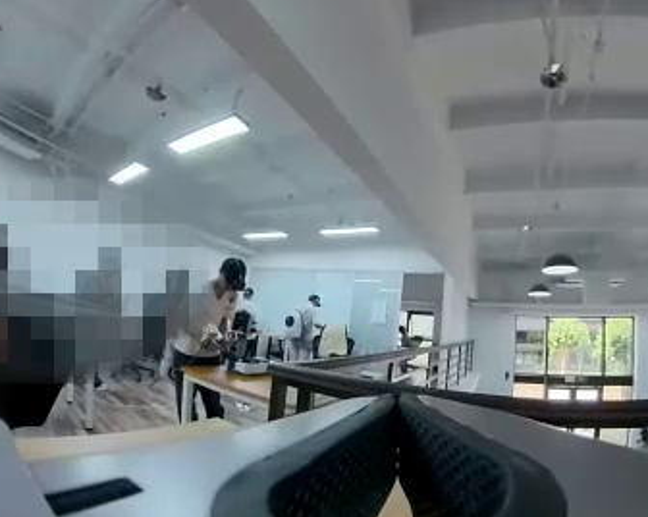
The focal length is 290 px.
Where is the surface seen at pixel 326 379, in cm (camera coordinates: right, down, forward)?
(-0.2, 43.3, 101.7)

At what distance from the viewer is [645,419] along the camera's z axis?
422 mm

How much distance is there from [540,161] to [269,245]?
19.167ft

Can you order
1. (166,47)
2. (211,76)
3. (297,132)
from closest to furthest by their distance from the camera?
(166,47), (211,76), (297,132)

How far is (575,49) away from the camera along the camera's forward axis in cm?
157.4

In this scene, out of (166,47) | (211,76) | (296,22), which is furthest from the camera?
(211,76)

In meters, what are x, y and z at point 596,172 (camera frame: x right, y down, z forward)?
(3.820, -1.277, 2.879)

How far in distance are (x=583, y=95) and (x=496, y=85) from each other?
3.195 ft

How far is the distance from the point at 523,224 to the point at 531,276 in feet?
5.376

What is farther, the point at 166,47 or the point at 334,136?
the point at 166,47

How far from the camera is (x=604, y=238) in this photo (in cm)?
384.0

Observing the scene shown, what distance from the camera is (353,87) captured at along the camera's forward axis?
1.408m

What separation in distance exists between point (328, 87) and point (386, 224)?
4469 mm

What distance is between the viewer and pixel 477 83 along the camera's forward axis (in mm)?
2457

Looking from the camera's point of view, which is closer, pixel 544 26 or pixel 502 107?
pixel 544 26

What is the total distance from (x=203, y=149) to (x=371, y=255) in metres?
3.590

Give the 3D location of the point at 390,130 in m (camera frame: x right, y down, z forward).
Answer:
(0.416, -0.865, 1.812)

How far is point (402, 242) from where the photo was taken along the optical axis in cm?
549.8

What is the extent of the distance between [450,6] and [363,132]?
149.2 cm

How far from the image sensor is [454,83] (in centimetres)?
256.5

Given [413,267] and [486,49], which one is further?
[413,267]

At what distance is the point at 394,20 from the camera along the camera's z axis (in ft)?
5.643

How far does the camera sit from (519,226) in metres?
4.357
